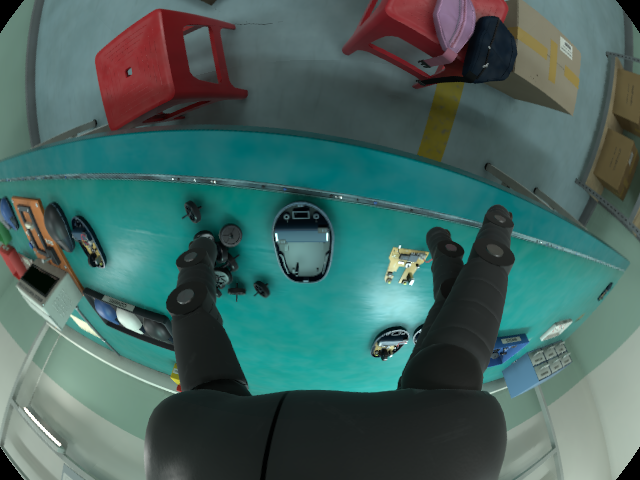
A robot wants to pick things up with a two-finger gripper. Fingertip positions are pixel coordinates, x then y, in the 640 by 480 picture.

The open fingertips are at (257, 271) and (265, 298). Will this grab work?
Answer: Yes

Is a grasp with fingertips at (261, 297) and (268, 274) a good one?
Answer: Yes

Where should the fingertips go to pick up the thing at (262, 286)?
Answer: [[252, 274], [273, 294]]

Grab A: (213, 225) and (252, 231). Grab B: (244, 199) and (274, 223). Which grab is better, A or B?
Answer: A

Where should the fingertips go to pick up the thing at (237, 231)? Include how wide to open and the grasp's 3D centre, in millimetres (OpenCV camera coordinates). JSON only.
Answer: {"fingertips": [[214, 220], [251, 241]], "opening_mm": 46, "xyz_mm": [-94, -9, 234]}

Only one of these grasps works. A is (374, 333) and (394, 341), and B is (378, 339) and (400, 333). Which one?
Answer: A

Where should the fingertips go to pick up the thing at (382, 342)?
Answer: [[369, 337], [412, 333]]

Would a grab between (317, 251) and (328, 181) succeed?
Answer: Yes

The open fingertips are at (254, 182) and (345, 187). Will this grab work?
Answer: No

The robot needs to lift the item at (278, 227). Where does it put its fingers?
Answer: [[265, 244], [343, 243]]

